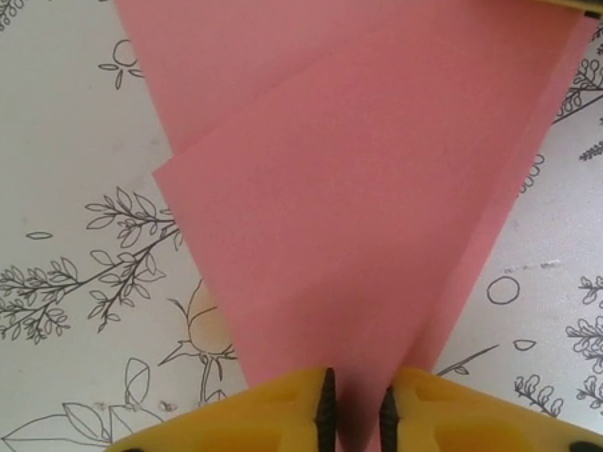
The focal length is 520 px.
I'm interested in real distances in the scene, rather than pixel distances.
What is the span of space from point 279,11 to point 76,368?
8.9 centimetres

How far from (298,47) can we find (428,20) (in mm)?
26

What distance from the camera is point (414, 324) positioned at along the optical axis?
0.103 metres

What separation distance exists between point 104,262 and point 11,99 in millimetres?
40

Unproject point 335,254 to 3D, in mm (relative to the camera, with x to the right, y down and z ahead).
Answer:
(7, 6, 104)

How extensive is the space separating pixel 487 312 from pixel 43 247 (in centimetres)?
9.5

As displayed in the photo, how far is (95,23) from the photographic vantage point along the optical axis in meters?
0.109

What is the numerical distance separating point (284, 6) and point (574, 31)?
5.5cm

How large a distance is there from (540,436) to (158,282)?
0.080 metres

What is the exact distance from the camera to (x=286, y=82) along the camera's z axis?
0.102 meters

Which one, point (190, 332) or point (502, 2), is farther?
point (190, 332)

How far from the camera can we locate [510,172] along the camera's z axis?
0.097 metres

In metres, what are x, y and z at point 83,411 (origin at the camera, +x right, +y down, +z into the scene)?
(-0.048, 0.041, 0.122)

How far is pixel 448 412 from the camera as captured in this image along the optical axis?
7.1 centimetres

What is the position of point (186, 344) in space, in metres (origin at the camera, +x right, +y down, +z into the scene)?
(-0.024, 0.025, 0.115)

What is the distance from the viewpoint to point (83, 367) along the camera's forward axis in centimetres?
12.0

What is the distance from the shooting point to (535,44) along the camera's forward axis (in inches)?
3.56

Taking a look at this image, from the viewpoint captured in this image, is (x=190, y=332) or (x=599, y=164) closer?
(x=599, y=164)

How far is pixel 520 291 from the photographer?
0.100 meters

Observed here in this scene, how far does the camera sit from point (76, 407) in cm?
12.2
